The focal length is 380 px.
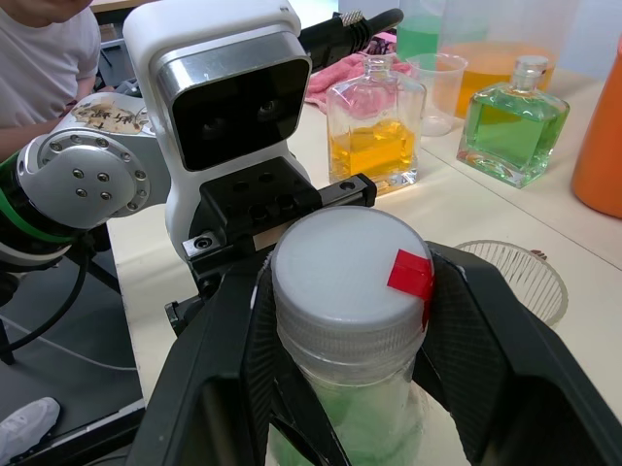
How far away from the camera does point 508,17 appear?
0.476 meters

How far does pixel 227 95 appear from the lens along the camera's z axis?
3.96 inches

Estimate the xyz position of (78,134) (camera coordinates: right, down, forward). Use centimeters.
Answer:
(-11.3, -4.6, 18.1)

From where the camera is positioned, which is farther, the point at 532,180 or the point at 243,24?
the point at 532,180

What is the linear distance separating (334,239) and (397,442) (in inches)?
3.18

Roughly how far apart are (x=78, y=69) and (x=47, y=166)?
35.59 inches

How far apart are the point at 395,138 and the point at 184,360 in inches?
14.56

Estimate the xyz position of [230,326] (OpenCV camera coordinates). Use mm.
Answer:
(-14, 17, 65)

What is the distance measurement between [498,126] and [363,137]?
0.157 metres

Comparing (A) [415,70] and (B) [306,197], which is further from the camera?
(A) [415,70]

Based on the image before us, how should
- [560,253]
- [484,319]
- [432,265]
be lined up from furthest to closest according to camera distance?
1. [560,253]
2. [432,265]
3. [484,319]

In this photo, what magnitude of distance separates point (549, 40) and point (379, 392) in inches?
22.80

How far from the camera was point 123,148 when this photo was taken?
0.618 feet

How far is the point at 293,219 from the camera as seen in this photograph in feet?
0.424

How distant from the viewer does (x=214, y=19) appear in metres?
0.096

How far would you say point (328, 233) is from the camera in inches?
3.75

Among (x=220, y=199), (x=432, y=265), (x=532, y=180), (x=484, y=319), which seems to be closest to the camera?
(x=484, y=319)

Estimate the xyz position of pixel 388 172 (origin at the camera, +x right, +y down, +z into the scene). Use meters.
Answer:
(0.084, -0.063, 0.418)

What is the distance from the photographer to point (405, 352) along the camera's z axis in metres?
0.085

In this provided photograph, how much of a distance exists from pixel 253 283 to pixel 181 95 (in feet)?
0.167

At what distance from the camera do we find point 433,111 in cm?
50.6

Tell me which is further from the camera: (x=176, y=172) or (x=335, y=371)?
(x=176, y=172)

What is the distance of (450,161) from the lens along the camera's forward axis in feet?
1.586
